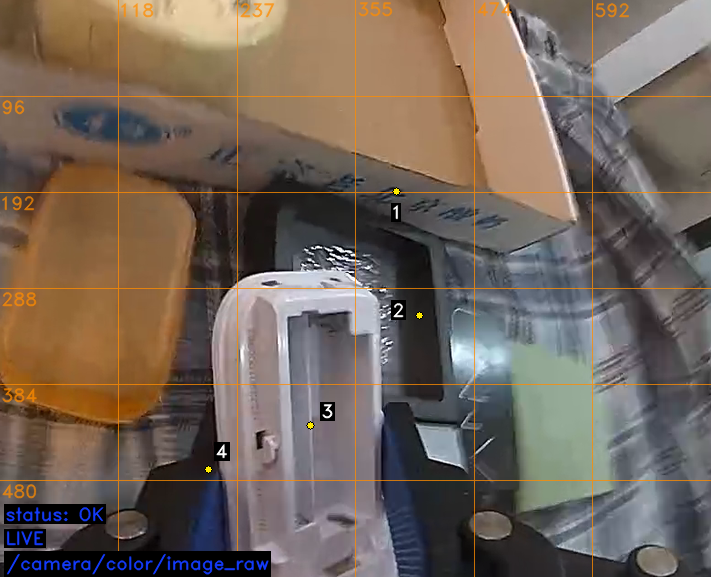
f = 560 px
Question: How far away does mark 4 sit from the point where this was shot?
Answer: 3.7 inches from the camera.

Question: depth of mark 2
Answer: Approximately 7.5 inches.

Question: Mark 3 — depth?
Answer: About 4.2 inches from the camera.

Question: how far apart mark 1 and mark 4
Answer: About 4.6 inches, straight-line.

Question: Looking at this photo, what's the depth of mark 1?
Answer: I'd say 7.2 inches.

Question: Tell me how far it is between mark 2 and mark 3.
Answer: approx 3.6 inches

